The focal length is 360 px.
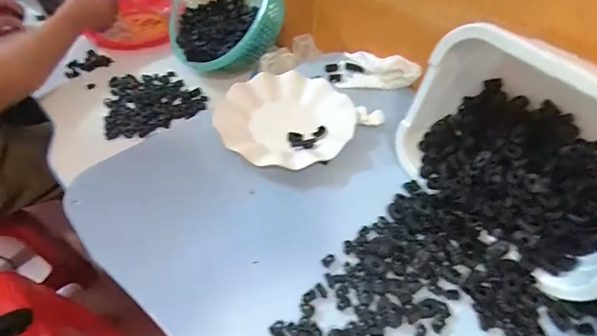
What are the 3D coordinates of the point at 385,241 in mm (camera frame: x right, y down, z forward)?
(95, 80, 396)

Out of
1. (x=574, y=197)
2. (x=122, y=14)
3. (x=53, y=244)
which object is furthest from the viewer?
(x=53, y=244)

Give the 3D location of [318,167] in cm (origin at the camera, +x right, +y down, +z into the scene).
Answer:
(2.5, 0.0, 45.6)

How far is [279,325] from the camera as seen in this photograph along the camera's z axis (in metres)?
0.338

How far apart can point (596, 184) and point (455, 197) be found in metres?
0.141

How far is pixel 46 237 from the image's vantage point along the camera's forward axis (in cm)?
102.8

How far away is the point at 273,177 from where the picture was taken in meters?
0.458

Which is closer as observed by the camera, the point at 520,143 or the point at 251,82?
the point at 520,143

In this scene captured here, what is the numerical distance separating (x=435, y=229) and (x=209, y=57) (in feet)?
1.645

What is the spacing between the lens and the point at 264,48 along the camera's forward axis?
0.715 metres

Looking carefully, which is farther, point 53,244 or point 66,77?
point 53,244

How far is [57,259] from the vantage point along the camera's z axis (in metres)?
1.057

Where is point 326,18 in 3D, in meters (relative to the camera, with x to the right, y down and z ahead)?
(0.056, -0.298, 0.723)

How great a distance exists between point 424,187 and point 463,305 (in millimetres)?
141

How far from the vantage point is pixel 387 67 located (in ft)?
1.807

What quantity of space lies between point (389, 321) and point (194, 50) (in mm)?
600

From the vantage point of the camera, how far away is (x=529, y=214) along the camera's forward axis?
1.294 ft

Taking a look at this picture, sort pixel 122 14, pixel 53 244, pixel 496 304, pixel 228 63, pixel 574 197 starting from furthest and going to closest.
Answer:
pixel 53 244 → pixel 122 14 → pixel 228 63 → pixel 574 197 → pixel 496 304

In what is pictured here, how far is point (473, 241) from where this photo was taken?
38.9 centimetres

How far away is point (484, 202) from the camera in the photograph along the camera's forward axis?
40.2 centimetres

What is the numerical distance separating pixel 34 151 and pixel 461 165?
831mm

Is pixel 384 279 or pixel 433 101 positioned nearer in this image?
pixel 384 279

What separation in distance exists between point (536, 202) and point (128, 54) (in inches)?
30.78
